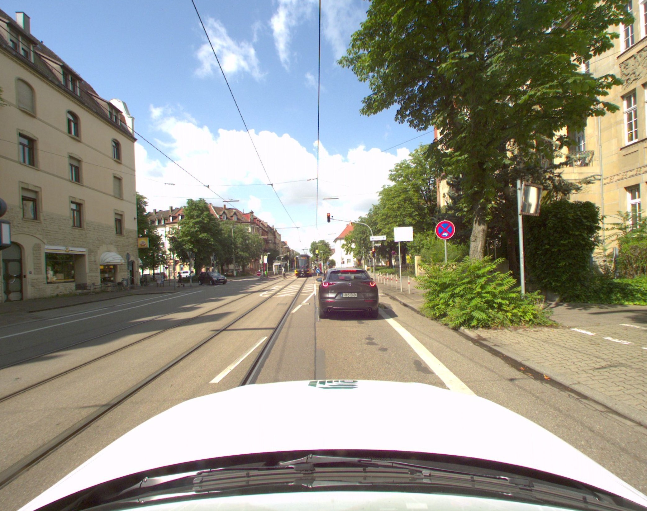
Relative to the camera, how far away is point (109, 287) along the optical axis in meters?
26.5

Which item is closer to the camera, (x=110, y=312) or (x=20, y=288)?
(x=110, y=312)

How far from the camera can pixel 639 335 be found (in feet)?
17.5

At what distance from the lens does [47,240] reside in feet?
68.8

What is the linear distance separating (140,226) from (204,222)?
11.2 m

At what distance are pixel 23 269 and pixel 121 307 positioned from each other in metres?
8.82

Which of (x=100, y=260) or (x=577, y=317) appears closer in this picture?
(x=577, y=317)

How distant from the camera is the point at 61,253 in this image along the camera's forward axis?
22022mm

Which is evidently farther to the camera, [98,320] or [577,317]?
[98,320]

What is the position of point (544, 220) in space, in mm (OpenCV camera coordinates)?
(7012, -1092, 9479)

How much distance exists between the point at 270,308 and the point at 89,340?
18.4ft

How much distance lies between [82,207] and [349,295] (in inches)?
1018

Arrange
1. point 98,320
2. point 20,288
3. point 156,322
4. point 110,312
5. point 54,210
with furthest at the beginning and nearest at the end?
point 54,210 → point 20,288 → point 110,312 → point 98,320 → point 156,322

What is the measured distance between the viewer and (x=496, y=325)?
682 centimetres

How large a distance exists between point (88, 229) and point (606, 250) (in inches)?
1327

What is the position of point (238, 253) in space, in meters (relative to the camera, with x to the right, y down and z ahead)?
(-19.13, -0.44, 68.65)

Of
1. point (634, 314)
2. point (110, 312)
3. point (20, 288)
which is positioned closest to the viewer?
point (634, 314)

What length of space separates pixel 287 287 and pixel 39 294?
16.2 metres

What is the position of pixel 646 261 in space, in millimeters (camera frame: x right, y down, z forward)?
(12253, 217, 11211)

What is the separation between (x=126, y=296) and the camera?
22.5m

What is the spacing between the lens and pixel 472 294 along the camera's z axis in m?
7.33

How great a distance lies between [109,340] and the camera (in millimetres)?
7052

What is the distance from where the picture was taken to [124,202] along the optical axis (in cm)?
2990
